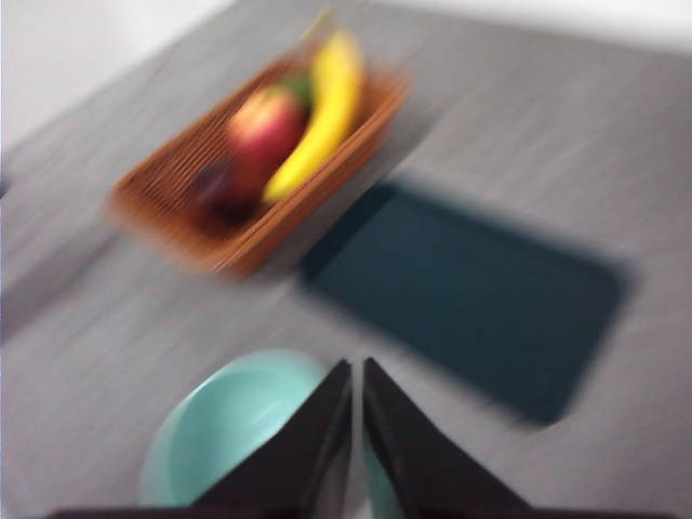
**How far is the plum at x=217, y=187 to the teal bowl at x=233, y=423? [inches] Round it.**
9 inches

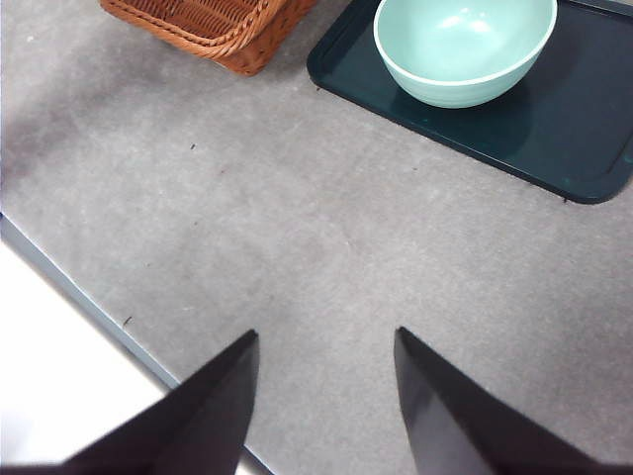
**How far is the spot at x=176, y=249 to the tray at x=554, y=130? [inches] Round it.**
12 inches

